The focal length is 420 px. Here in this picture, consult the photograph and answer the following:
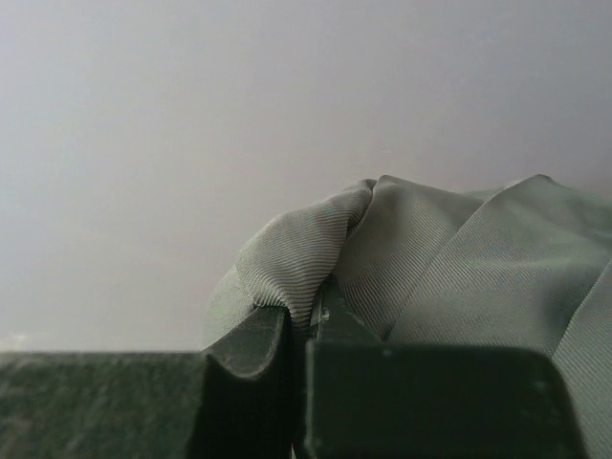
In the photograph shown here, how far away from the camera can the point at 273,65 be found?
0.930ft

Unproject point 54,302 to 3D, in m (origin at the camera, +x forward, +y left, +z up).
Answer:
(0.524, 0.307, -0.090)

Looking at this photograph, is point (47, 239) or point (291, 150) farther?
point (47, 239)

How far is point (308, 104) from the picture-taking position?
0.988ft

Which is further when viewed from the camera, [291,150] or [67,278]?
[67,278]

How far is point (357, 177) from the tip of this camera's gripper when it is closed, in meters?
0.206

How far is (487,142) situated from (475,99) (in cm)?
3.8

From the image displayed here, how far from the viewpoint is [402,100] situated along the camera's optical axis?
290 mm

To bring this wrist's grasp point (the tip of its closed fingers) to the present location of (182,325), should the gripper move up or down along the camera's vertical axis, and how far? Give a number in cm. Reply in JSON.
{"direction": "down", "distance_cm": 10.3}

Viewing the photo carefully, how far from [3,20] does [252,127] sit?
17.1cm

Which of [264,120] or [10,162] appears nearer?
[264,120]

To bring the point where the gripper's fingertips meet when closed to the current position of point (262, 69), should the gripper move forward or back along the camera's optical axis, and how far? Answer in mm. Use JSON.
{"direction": "forward", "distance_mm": 137}

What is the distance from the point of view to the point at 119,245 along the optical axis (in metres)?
0.434

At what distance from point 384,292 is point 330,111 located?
19.9 centimetres

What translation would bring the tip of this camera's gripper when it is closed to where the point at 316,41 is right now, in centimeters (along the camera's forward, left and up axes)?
(12.0, -0.6, 14.1)

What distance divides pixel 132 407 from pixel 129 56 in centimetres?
30.8

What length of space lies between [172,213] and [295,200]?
0.392 ft

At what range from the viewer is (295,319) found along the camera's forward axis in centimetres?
10.1

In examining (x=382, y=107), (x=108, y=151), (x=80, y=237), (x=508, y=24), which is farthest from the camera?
(x=80, y=237)

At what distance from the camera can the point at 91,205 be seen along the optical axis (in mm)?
397

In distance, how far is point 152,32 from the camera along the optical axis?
0.899 ft

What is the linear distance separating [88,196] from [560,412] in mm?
422

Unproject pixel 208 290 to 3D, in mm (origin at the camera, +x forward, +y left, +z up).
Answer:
(475, 109, -69)

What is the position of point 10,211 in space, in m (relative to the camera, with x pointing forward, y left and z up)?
(0.413, 0.283, 0.017)

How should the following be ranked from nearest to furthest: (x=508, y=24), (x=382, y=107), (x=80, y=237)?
1. (x=508, y=24)
2. (x=382, y=107)
3. (x=80, y=237)

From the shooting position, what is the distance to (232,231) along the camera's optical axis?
0.403m

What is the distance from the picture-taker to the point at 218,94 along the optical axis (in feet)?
0.995
